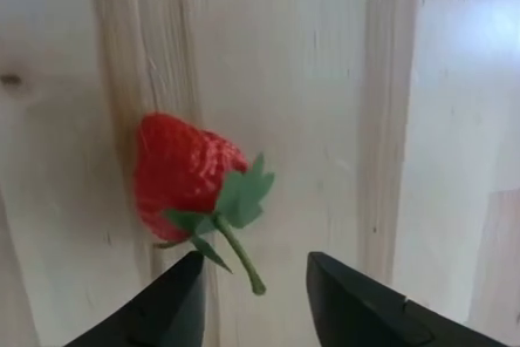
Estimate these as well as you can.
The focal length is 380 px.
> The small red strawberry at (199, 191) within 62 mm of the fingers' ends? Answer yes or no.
yes
